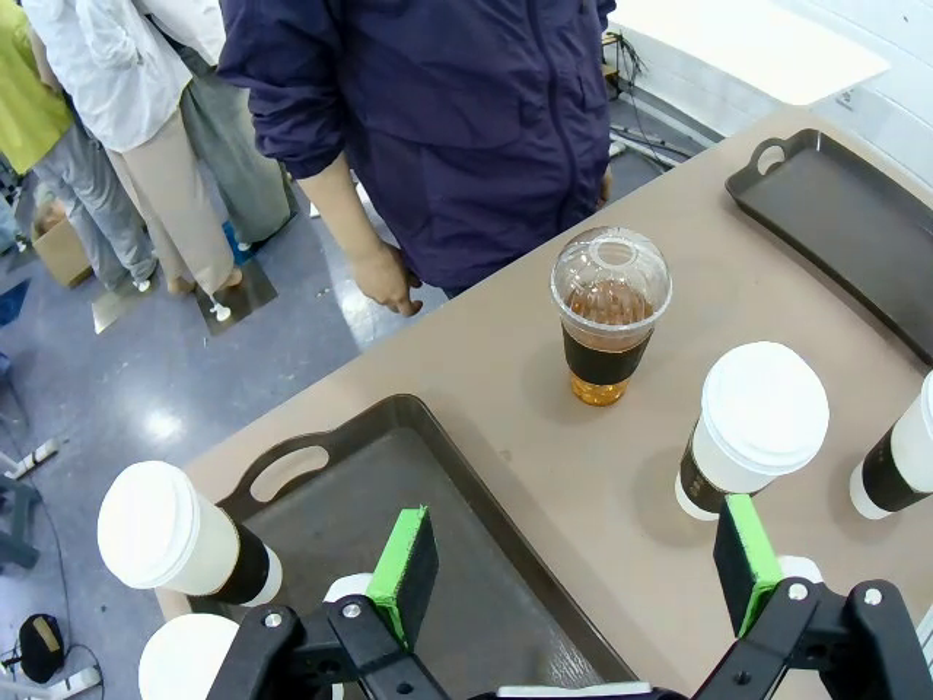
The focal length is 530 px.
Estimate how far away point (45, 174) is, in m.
1.425
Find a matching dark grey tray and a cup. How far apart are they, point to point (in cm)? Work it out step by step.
Matching dark grey tray: pixel (503, 626), depth ≈ 39.0 cm
Cup: pixel (610, 277), depth ≈ 36.9 cm
Difference in the image plane ≈ 28.4 cm
Depth difference = 39.0 − 36.9 = 2.1 cm
Total distance = √(difference in the image plane² + depth difference²) = √(28.4² + 2.1²) = 28.5 cm
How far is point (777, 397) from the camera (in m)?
0.288
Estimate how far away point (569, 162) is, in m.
0.620
